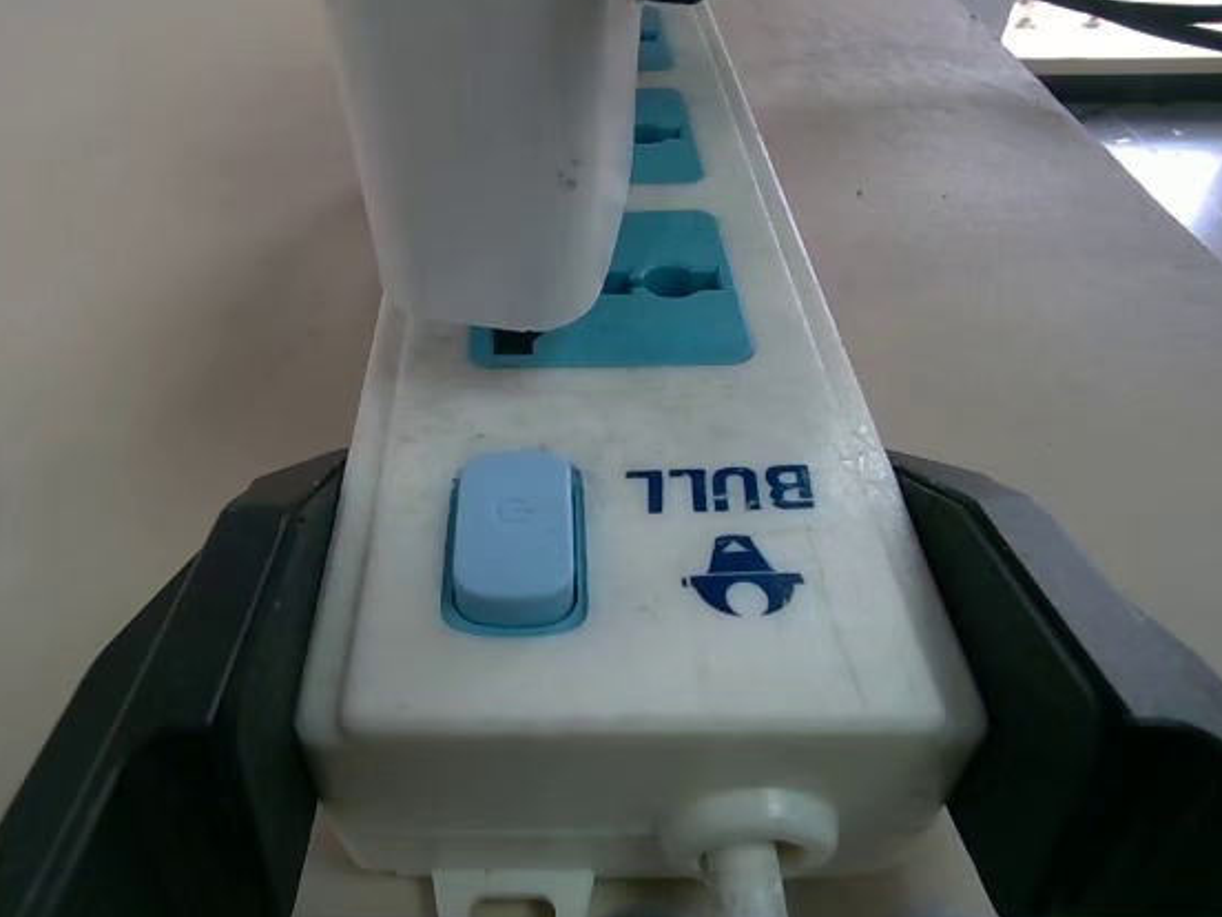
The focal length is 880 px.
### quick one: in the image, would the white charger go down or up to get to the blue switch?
Down.

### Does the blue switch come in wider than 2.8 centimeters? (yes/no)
No.

